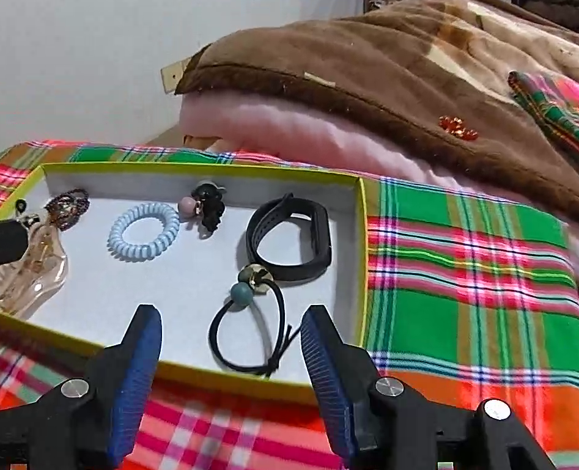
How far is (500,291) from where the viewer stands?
22.3cm

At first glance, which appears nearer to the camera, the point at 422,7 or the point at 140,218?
the point at 140,218

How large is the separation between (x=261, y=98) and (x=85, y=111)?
0.745 meters

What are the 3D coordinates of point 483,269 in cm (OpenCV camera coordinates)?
(13.6, 2.4, 23.7)

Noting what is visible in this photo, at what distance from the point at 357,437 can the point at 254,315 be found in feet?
0.486

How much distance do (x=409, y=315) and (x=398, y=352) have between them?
1.01 inches

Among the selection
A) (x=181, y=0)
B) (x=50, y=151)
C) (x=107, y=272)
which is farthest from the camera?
(x=181, y=0)

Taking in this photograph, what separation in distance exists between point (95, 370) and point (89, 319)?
0.493ft

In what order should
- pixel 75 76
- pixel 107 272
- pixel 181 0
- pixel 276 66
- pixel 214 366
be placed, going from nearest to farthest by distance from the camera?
pixel 214 366, pixel 107 272, pixel 276 66, pixel 75 76, pixel 181 0

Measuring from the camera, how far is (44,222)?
22.6cm

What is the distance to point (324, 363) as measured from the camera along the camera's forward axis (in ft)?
0.316

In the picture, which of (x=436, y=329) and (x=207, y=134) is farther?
(x=207, y=134)

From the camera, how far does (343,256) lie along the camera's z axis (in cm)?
24.2

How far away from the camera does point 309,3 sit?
59.82 inches

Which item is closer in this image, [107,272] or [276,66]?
[107,272]

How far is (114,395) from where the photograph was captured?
0.240 ft

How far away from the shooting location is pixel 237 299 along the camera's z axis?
21.4 cm

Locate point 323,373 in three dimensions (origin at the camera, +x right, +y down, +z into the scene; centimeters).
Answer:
(1.0, 3.7, 9.6)

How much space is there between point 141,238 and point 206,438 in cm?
15.4

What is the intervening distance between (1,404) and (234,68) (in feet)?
1.456

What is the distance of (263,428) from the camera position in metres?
0.168

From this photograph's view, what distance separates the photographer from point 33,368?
179 millimetres

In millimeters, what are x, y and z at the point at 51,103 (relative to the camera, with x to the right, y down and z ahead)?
(-622, -352, 811)
